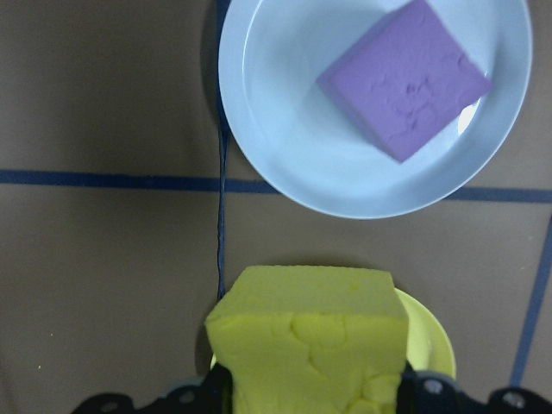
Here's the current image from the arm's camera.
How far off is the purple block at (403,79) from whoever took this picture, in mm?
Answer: 213
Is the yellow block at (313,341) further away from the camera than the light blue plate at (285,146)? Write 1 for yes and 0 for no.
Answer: 0
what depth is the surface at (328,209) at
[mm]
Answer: 282
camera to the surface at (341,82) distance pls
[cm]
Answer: 21
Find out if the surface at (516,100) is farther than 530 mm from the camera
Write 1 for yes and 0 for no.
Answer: 0
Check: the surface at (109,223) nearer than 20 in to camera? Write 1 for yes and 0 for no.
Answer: 1
